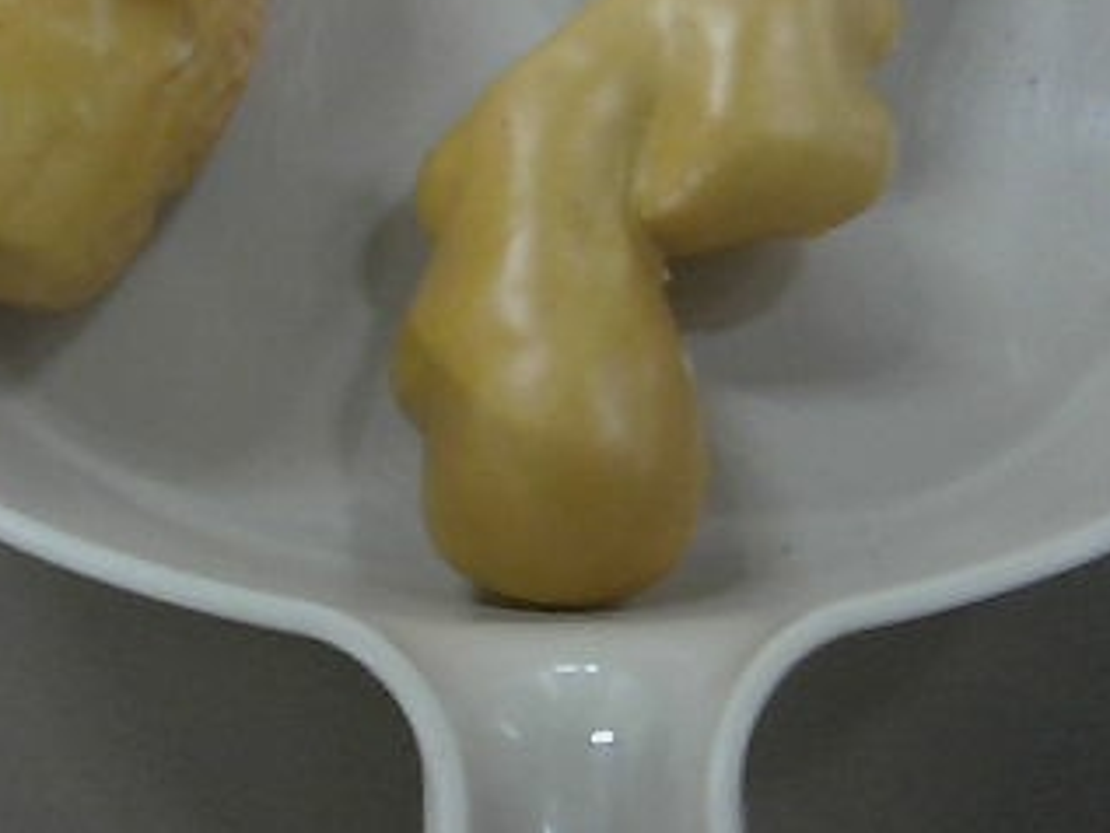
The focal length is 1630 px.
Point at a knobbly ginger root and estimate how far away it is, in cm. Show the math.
Position in the image: (695, 117)
Endpoints: (527, 58), (835, 226)
Apparent size = √((835 - 527)² + (226 - 58)²) = 351 px
Real size ≈ 4.4 cm
Depth = focal length × real size / apparent size = 1630 × 4.4 / 351 = 20.4 cm
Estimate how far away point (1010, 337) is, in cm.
22.4
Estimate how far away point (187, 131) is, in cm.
20.3
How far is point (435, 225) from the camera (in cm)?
20.6
